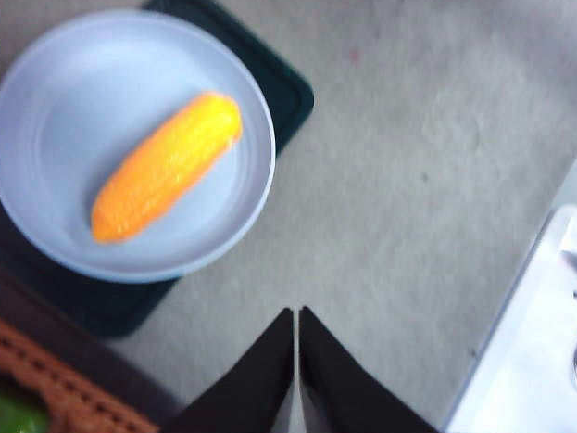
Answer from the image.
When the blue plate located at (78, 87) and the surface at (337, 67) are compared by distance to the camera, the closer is the blue plate located at (78, 87).
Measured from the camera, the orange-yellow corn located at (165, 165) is 30.8 cm away.
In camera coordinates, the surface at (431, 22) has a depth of 43.4 cm.
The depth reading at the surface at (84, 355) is 30.8 cm.
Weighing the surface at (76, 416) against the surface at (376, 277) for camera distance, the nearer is the surface at (76, 416).
